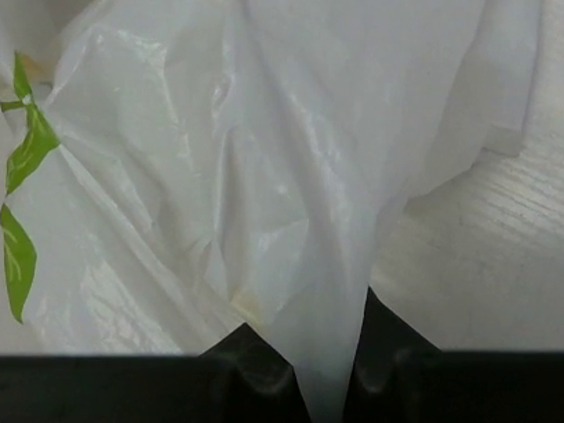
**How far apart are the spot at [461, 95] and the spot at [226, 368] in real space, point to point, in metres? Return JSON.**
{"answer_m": 0.162}

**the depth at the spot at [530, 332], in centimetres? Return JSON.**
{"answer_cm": 16.8}

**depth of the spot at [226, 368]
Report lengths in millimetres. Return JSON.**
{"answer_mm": 37}

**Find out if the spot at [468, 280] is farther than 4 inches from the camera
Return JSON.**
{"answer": true}

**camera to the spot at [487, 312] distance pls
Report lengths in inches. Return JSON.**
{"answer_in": 6.8}

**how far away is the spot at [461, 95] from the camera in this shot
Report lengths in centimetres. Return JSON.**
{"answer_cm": 17.7}

